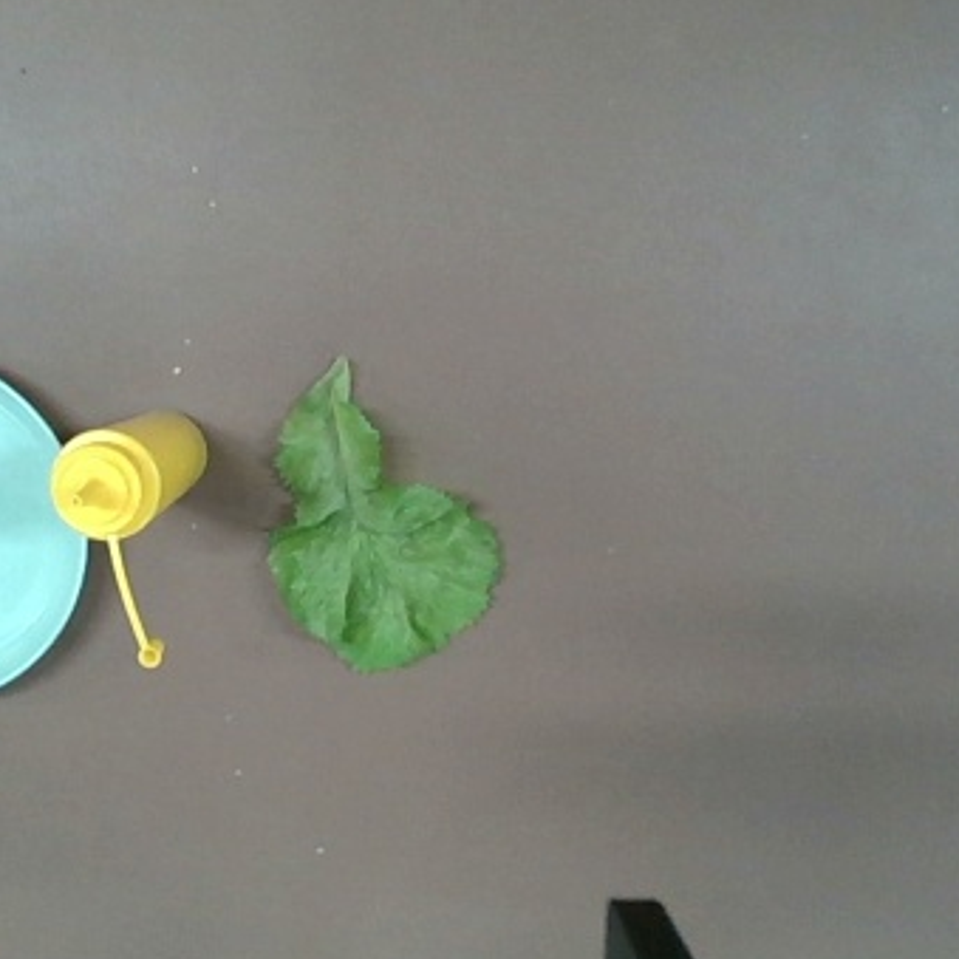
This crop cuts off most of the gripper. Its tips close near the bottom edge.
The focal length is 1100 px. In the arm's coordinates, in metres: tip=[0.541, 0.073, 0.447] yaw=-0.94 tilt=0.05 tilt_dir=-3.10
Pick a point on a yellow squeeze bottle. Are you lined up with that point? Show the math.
Yellow squeeze bottle: pixel (117, 476)
Going straight down, the gripper lands at: (360, 510)
Error right in the picture ≈ -0.097 m
Error up in the picture ≈ 0.035 m
Picture right, in the arm's axes = (cos(yaw), sin(yaw)) = (cos(-0.94), sin(-0.94)) = (0.590, -0.808)
Picture up, in the arm's axes = (-sin(yaw), cos(yaw)) = (0.808, 0.590)
Move = error right × picture right + error up × picture up = -0.097 × (0.590, -0.808) + 0.035 × (0.808, 0.590) = (-0.029, 0.099) m
Target = tip + move = (0.541, 0.073) + (-0.029, 0.099) = (0.512, 0.172) m
Length of the move = √((-0.029)² + 0.099²) = 0.103 m
Lined up (within 0.02 m)? 0.103 ≥ 0.02, so no
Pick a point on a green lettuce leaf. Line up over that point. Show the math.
Green lettuce leaf: pixel (388, 570)
Going straight down, the gripper lands at: (360, 510)
Error right in the picture ≈ 0.016 m
Error up in the picture ≈ -0.034 m
Picture right, in the arm's axes = (cos(yaw), sin(yaw)) = (cos(-0.94), sin(-0.94)) = (0.590, -0.808)
Picture up, in the arm's axes = (-sin(yaw), cos(yaw)) = (0.808, 0.590)
Move = error right × picture right + error up × picture up = 0.016 × (0.590, -0.808) + (-0.034) × (0.808, 0.590) = (-0.018, -0.033) m
Target = tip + move = (0.541, 0.073) + (-0.018, -0.033) = (0.523, 0.040) m
Length of the move = √((-0.018)² + (-0.033)²) = 0.038 m
Already lined up (within 0.02 m)? 0.038 ≥ 0.02, so no
